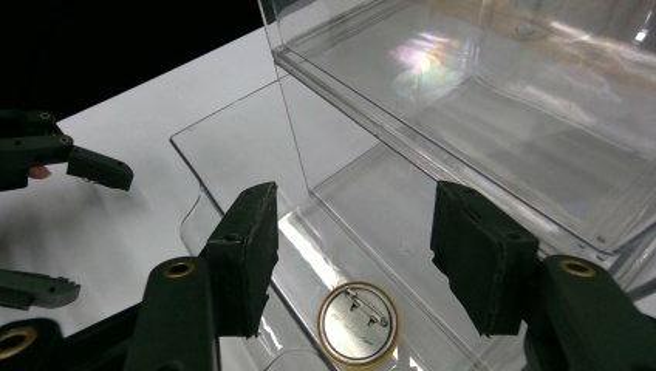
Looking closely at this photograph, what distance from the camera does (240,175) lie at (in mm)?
186

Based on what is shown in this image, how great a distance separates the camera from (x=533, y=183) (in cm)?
23.4

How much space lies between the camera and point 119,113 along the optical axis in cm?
33.6

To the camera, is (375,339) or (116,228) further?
(116,228)

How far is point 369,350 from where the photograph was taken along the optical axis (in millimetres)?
180

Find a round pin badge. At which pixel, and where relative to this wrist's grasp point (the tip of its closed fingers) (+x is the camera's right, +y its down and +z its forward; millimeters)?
(356, 323), offset (8, 71, 76)

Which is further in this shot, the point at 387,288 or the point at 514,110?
the point at 514,110

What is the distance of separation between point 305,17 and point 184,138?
0.07 m

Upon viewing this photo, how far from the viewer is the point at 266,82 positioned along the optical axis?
34.5 centimetres

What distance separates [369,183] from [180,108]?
209mm

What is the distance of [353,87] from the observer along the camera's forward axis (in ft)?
0.41

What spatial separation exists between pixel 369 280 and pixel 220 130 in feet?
0.40

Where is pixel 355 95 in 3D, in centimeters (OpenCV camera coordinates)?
(1.0, -3.3, 12.5)

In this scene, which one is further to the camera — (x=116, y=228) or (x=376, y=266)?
(x=116, y=228)

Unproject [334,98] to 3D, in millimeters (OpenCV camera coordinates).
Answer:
(3, -34, 131)

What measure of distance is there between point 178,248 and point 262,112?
125 millimetres

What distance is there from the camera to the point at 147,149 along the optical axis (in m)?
0.30

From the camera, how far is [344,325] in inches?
7.42
